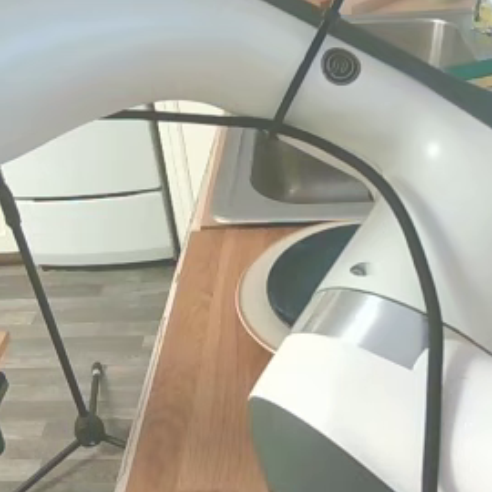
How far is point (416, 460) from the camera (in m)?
0.199
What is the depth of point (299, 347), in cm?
23.6
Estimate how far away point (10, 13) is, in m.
0.228
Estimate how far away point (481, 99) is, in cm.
26.3
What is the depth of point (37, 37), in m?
0.234
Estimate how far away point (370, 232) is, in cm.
26.0
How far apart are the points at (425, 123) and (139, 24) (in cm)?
10.9
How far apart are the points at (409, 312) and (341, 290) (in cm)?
2.7
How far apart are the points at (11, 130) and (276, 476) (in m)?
0.149
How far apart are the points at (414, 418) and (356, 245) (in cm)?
7.7
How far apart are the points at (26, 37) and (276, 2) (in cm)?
9.2
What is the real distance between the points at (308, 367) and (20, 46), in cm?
13.9
